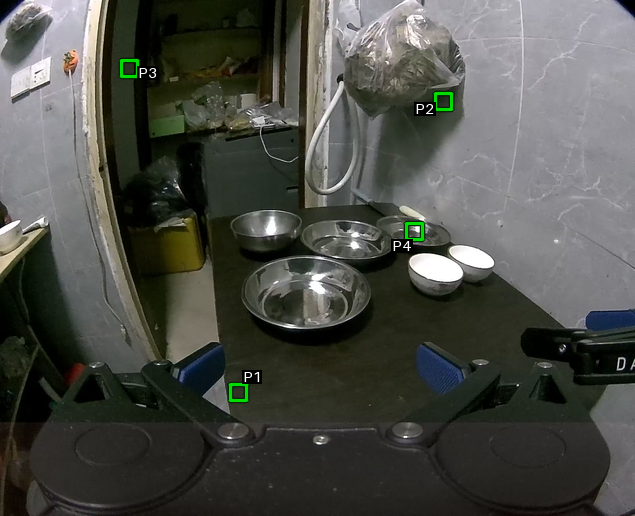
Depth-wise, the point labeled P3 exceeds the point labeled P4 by 65.7 centimetres.
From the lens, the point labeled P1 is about 27.2 centimetres away.
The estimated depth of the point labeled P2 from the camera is 52.8 centimetres.
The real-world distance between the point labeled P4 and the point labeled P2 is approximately 30.6 centimetres.
